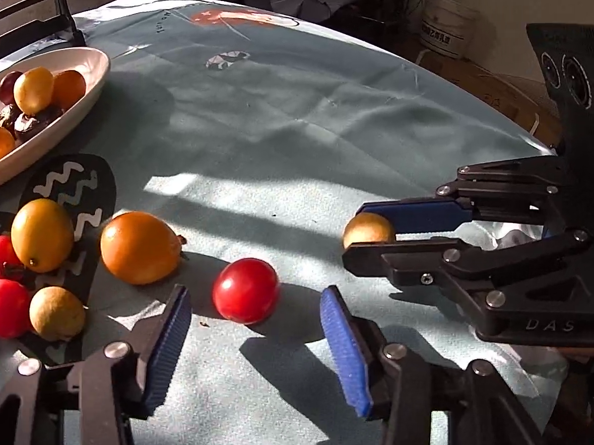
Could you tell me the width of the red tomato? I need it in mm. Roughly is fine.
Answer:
28 millimeters
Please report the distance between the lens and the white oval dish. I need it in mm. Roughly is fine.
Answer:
277 millimeters
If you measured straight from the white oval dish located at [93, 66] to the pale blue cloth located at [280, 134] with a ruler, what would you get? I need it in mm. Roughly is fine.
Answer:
223 millimeters
